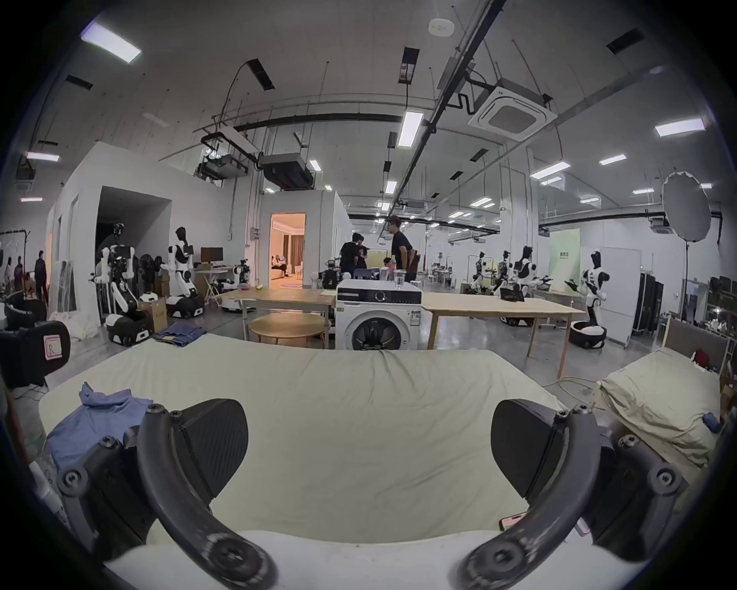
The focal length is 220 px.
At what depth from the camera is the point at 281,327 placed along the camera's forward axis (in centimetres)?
178.8

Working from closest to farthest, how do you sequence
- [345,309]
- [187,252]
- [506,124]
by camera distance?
[345,309], [506,124], [187,252]

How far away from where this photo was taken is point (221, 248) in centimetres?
482.0

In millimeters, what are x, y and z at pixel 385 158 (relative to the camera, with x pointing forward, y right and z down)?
(7063, 616, -5079)

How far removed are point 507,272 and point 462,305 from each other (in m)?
4.015

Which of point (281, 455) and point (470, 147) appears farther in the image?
point (470, 147)

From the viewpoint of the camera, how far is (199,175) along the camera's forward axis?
407.5cm

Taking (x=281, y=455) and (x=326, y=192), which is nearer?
(x=281, y=455)

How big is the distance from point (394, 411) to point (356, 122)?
23.087ft

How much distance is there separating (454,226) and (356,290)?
703.9cm

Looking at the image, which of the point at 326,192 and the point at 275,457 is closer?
the point at 275,457

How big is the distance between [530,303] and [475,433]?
184.7 centimetres

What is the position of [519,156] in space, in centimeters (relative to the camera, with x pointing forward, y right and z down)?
(479.4, 470.8, -432.3)

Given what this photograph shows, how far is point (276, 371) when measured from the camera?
2.649ft

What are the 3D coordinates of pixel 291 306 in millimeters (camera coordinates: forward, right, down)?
(1528, -559, 84)

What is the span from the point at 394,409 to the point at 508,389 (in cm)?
48.3

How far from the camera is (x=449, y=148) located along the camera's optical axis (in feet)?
19.754

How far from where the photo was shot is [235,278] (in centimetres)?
337.2

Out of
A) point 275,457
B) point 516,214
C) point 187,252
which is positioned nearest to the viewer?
point 275,457

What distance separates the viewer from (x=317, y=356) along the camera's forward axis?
99.3 cm

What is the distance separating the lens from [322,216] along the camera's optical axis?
6.075 m

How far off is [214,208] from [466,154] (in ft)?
27.216

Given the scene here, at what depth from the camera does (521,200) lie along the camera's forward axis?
510.3 centimetres
